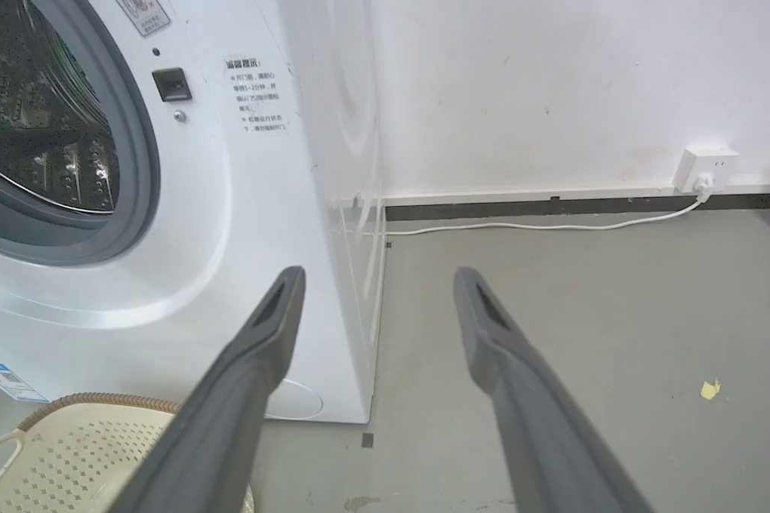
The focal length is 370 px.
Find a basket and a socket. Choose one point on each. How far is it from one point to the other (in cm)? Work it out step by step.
Basket: at (85, 439), depth ≈ 47.8 cm
Socket: at (702, 160), depth ≈ 73.2 cm
Gap in the image plane ≈ 114.9 cm
Depth gap = 73.2 - 47.8 = 25.4 cm
Distance = √(gap in the image plane² + depth gap²) = √(114.9² + 25.4²) = 117.7 cm
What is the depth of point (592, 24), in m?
0.624
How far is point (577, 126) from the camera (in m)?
0.732
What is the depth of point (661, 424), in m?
0.494
